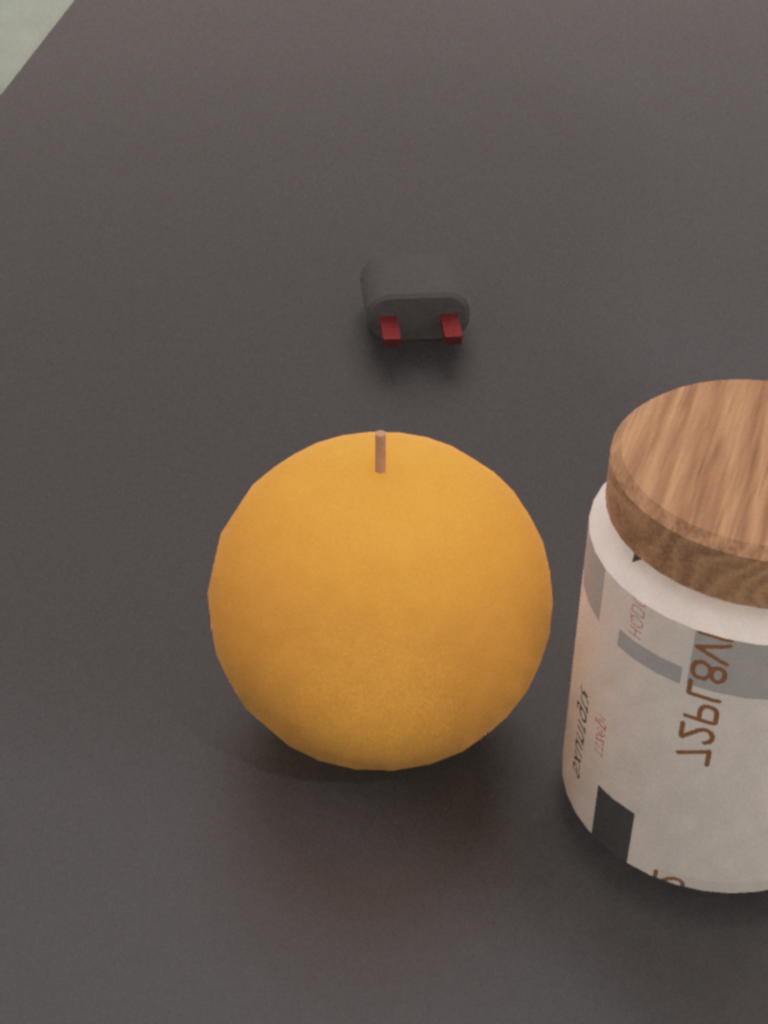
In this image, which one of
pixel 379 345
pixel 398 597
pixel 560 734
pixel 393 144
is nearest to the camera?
pixel 398 597

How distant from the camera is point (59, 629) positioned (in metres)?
0.393

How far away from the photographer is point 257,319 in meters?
0.533

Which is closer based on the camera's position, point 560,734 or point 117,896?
point 117,896

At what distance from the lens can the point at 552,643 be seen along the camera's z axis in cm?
38.9

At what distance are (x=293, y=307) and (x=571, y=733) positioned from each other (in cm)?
26.1

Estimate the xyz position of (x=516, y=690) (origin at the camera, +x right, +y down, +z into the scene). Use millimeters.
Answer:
(31, 41, 326)

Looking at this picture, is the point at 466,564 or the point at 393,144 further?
the point at 393,144

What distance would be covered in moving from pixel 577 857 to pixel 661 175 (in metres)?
0.395

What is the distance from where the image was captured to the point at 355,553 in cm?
30.7

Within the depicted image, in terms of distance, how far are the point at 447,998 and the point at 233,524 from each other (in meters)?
0.116

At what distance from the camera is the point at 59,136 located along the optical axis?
26.54 inches

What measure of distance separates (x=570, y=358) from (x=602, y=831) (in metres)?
0.228

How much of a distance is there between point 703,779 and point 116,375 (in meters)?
0.282

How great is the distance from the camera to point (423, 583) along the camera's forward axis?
30.5 cm

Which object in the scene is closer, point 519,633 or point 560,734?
point 519,633

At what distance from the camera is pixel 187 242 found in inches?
23.01

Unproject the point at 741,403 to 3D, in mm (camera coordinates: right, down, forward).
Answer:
(76, -23, 301)

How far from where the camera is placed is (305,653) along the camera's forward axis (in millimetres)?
307

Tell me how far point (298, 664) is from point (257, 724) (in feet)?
0.198

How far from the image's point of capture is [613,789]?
1.027 ft

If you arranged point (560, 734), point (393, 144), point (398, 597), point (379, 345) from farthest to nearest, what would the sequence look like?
1. point (393, 144)
2. point (379, 345)
3. point (560, 734)
4. point (398, 597)

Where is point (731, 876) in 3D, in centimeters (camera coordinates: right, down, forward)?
(7.7, 8.0, 31.1)
